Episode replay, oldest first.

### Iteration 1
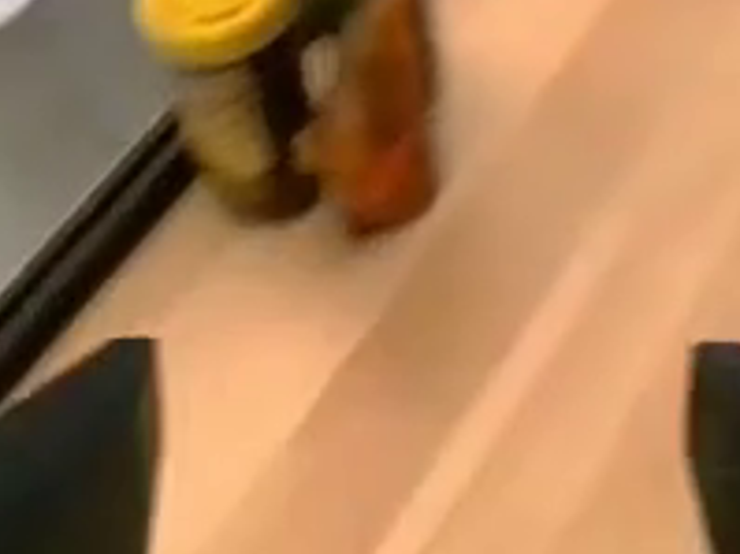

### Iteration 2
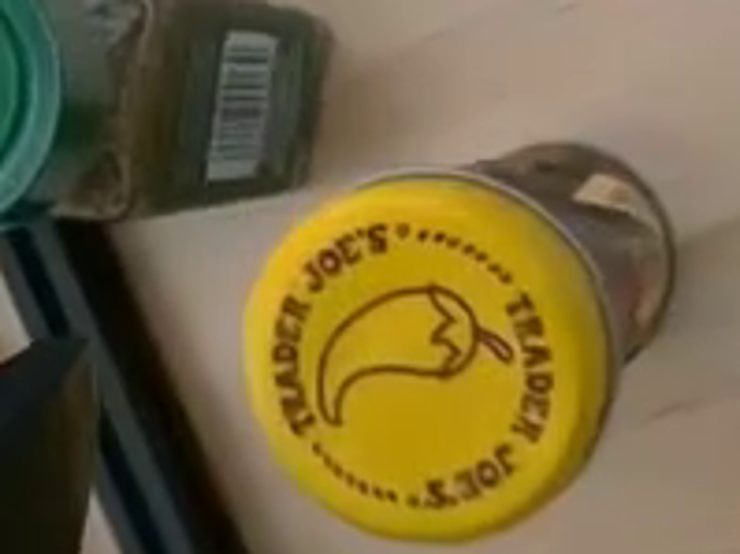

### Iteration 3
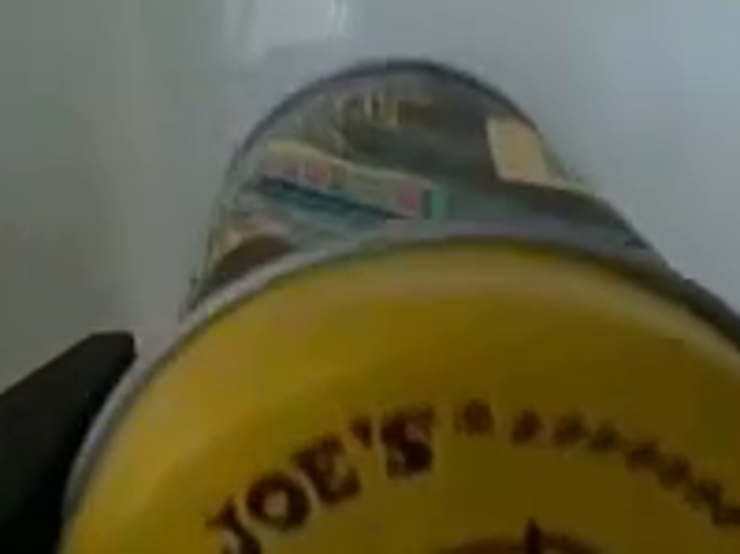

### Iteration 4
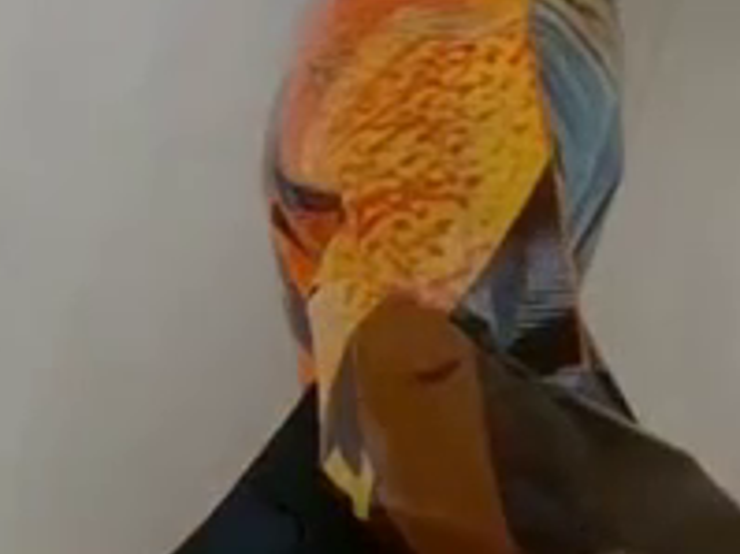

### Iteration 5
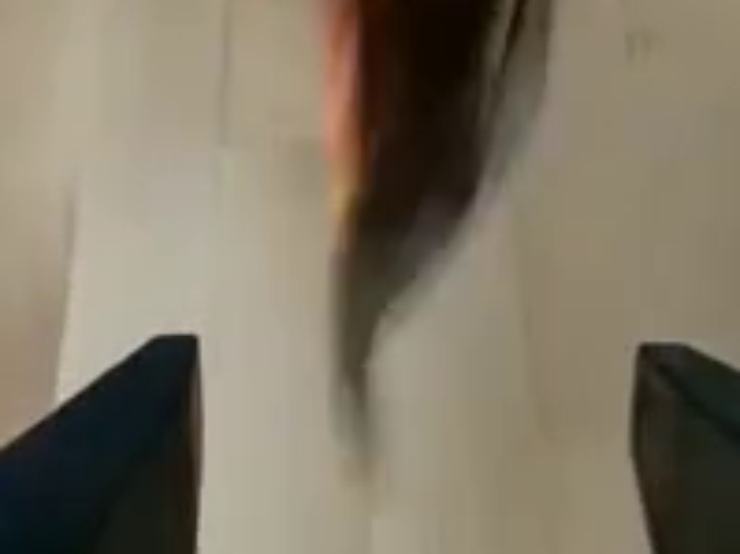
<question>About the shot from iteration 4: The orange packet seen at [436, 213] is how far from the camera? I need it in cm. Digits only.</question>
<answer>9.5</answer>
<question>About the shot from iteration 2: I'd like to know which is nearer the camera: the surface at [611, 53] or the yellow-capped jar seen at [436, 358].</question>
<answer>yellow-capped jar seen at [436, 358]</answer>
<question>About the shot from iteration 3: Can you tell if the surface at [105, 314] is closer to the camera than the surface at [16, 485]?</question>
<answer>no</answer>
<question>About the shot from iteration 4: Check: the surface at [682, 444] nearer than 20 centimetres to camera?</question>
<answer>no</answer>
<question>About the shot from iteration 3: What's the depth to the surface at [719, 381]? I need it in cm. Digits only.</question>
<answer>6.7</answer>
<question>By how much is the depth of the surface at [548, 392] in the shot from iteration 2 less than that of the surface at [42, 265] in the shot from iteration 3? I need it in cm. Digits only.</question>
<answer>4.2</answer>
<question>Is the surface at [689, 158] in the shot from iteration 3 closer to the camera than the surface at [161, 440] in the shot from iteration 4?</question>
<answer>yes</answer>
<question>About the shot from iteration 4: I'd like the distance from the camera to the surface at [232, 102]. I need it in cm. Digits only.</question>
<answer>25.7</answer>
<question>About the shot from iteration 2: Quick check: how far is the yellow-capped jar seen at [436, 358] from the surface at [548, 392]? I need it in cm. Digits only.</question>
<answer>1.5</answer>
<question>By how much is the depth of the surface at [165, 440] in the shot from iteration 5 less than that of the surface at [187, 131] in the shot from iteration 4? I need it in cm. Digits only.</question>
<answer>17.0</answer>
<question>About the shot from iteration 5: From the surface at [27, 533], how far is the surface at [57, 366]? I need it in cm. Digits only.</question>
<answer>30.7</answer>
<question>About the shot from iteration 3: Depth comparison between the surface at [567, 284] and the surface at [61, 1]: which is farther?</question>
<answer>surface at [61, 1]</answer>
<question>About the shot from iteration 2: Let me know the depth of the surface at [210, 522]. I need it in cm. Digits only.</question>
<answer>29.4</answer>
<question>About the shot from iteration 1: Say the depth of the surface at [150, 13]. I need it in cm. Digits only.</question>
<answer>38.4</answer>
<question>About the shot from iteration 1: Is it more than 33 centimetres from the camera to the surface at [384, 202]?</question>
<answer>yes</answer>
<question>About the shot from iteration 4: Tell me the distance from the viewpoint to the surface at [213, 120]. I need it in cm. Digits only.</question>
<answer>25.6</answer>
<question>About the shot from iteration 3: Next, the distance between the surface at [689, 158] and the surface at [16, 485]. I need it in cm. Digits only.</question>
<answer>14.0</answer>
